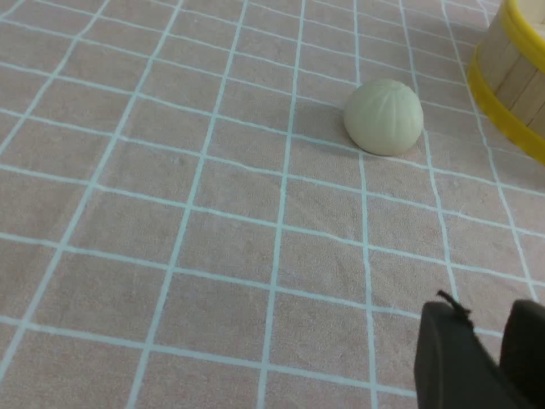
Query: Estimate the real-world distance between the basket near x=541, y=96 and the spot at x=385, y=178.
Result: 13.5 centimetres
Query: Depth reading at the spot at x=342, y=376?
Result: 21.8 centimetres
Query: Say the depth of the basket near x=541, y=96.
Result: 35.2 centimetres
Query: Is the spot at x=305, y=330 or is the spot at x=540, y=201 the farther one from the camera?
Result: The spot at x=540, y=201
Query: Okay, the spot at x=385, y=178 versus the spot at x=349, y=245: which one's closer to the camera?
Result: The spot at x=349, y=245
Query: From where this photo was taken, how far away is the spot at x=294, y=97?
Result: 35.2 centimetres
